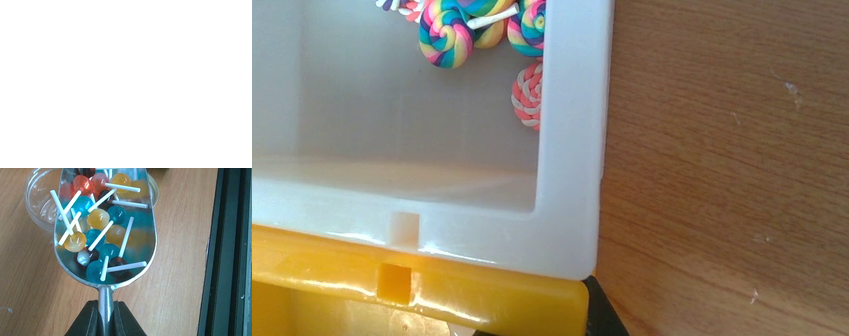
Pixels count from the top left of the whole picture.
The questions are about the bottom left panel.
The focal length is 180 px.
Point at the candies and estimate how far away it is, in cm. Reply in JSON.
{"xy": [98, 220], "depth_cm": 11.5}
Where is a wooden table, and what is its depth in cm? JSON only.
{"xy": [7, 275], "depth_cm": 20.7}
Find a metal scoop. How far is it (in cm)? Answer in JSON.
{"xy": [143, 247], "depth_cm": 10.7}
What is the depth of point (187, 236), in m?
0.253
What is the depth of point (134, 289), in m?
0.220
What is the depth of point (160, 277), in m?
0.229
